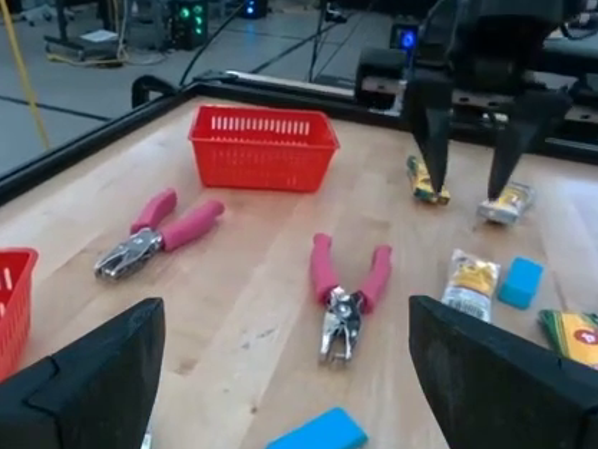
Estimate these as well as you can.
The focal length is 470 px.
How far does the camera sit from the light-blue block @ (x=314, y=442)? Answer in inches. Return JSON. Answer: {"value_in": 9.3}
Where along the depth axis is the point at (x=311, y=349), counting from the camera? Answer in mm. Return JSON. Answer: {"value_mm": 306}
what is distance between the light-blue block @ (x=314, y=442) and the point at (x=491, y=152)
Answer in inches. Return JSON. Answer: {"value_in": 20.6}
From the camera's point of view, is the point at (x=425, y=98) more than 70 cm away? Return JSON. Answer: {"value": false}
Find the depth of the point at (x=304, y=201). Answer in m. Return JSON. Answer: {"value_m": 0.476}
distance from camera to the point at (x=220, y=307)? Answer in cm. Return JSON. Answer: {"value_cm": 32.7}
